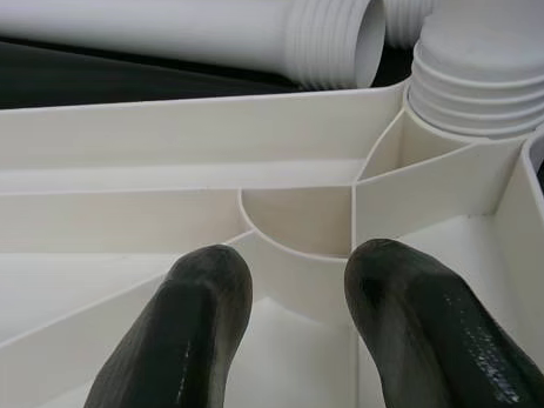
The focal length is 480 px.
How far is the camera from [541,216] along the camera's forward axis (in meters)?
0.134

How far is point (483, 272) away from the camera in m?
0.158

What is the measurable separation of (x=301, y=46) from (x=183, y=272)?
18.2 centimetres

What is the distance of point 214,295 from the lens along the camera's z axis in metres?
0.076

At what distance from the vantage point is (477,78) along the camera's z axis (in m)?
0.151

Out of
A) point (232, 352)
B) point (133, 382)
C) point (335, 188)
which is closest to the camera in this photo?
point (133, 382)

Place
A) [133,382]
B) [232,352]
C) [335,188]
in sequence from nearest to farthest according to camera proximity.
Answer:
[133,382] → [232,352] → [335,188]

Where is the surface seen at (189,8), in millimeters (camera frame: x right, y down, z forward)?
(-48, -112, 280)

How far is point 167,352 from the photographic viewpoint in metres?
0.061

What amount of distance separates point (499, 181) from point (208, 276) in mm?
125

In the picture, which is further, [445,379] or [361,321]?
[361,321]

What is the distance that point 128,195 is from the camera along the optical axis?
17.4cm

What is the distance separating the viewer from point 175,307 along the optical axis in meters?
0.070

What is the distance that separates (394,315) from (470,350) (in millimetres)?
15

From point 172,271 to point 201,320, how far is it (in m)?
0.019

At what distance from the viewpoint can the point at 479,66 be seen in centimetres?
14.9

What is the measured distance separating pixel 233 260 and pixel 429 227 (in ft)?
0.344

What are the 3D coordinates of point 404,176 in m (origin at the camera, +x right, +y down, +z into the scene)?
(0.043, -0.009, 0.157)

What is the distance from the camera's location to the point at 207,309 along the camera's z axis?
71mm

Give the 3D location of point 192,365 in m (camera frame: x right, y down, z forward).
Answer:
(-0.010, 0.021, 0.061)

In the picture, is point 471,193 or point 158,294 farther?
point 471,193
